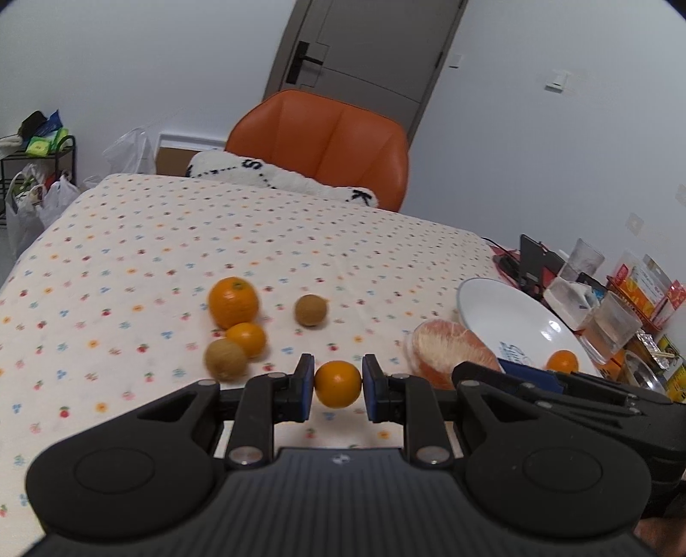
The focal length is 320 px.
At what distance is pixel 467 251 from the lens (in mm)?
543

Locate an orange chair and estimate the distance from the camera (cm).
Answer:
(326, 141), 78.8 cm

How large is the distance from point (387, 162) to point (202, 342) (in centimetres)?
67.0

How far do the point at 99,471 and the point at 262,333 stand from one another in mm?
167

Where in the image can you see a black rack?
(57, 156)

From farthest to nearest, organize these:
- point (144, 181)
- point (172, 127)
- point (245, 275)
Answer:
point (172, 127), point (144, 181), point (245, 275)

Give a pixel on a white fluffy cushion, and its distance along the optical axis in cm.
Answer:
[275, 177], 70.8 cm

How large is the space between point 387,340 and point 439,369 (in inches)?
3.80

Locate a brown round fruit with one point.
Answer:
[226, 359]

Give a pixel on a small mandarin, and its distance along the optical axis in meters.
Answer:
[338, 384], 0.140 meters

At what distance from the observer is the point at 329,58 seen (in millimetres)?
1314

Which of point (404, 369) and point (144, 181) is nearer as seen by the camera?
point (404, 369)

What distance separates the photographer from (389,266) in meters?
0.391

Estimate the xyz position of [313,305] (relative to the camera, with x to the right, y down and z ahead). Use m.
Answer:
(-0.021, 0.015, 0.249)

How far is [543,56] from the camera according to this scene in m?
0.849

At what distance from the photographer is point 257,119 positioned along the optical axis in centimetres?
72.2

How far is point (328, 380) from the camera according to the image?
141mm

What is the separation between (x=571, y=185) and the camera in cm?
83.4

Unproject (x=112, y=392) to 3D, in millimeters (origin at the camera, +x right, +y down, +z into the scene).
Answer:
(-136, 63, 148)

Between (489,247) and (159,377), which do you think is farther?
(489,247)

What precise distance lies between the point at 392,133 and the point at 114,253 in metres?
0.711

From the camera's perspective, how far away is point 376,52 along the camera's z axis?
4.411 ft
